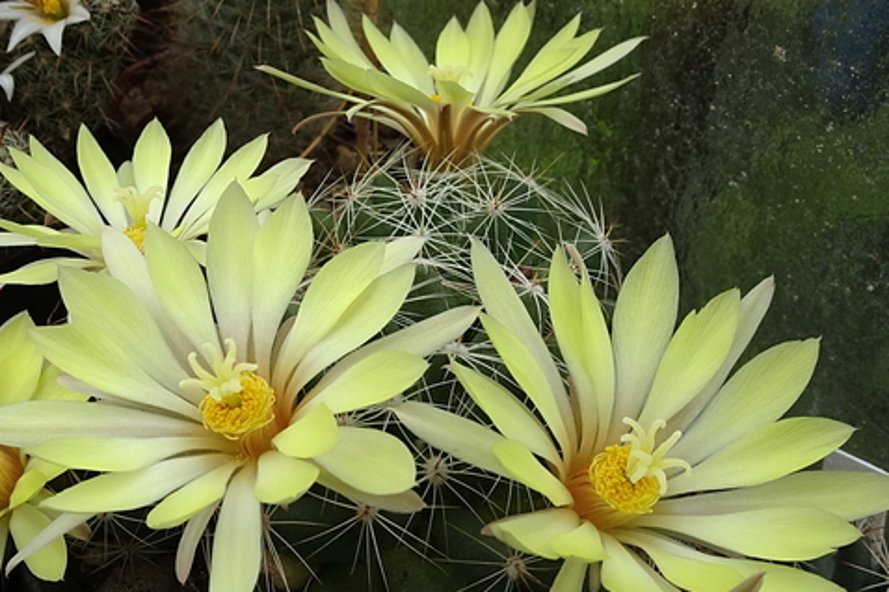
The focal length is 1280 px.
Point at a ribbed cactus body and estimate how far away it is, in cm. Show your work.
Pixel: (464, 218)
Endpoints: (315, 203), (612, 244)
Size in the image = sqrt((612 - 315)^2 + (244 - 203)^2) = 300 px
Actual size ≈ 4.8 cm
Depth = focal length * actual size / size in the image = 1280 * 4.8 / 300 = 20.5 cm
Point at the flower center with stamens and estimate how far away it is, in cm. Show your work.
Pixel: (635, 470)
Endpoints: (605, 501), (677, 430)
Size in the image = sqrt((677 - 605)^2 + (501 - 430)^2) = 101 px
Actual size ≈ 1.2 cm
Depth = focal length * actual size / size in the image = 1280 * 1.2 / 101 = 15.2 cm
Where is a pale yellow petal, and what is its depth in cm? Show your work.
Pixel: (763, 531)
Endpoints: (636, 524), (858, 537)
Size in the image = sqrt((858 - 636)^2 + (537 - 524)^2) = 222 px
Actual size ≈ 2.5 cm
Depth = focal length * actual size / size in the image = 1280 * 2.5 / 222 = 14.4 cm
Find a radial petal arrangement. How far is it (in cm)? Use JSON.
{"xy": [129, 194], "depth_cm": 19.6}
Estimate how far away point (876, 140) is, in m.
0.215
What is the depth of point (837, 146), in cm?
22.1
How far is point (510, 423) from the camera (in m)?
0.148
